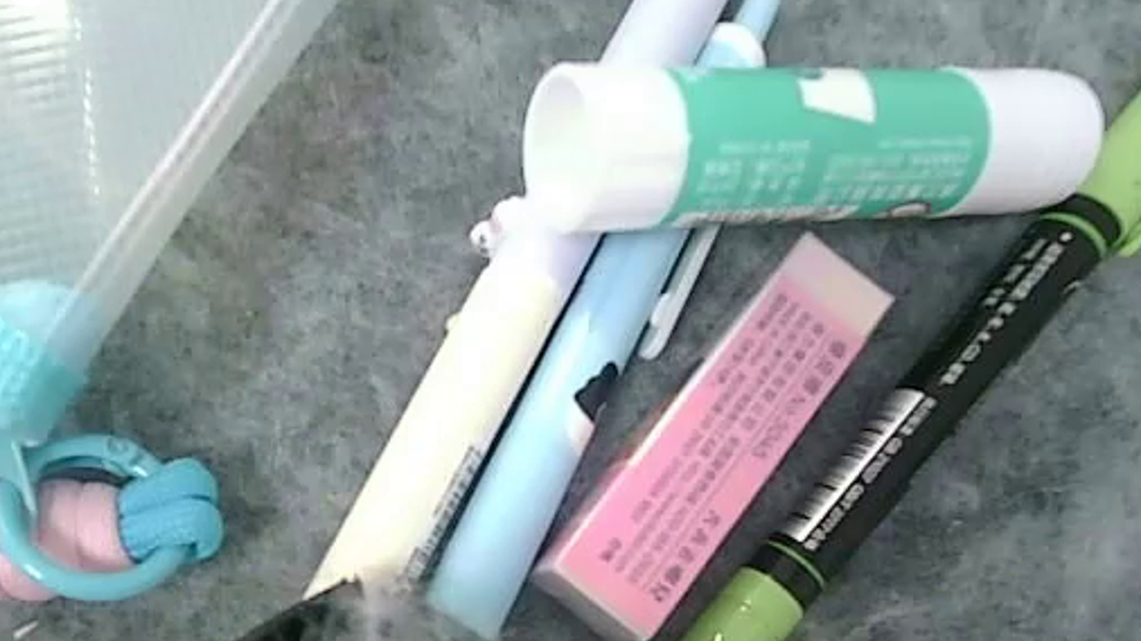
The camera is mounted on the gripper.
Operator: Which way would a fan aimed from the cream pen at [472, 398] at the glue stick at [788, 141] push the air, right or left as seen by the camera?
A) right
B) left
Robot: A)
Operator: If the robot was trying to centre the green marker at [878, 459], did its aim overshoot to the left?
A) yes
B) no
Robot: A)
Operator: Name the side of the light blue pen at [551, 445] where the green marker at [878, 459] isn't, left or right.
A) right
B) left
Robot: B)
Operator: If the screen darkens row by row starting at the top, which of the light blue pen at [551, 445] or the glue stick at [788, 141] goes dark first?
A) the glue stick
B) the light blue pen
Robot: A)
